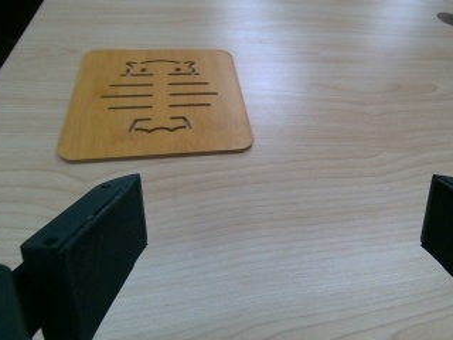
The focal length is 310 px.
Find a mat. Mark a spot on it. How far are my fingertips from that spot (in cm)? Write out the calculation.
Where the fingertips would meet: pixel (282, 190), depth ≈ 11.4 cm
Mat: pixel (155, 102), depth ≈ 25.4 cm
Ahead = object depth - fingertip depth = 25.4 - 11.4 = 14.0 cm
Right of the fingertips ≈ -9.4 cm
Down from the fingertips ≈ -6.3 cm
Straight-line distance = √(ahead² + right² + down²) = √(14.0² + (-9.4)² + (-6.3)²) = 18.0 cm
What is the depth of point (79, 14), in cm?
34.1
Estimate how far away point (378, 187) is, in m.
0.230
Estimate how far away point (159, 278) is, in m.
0.170
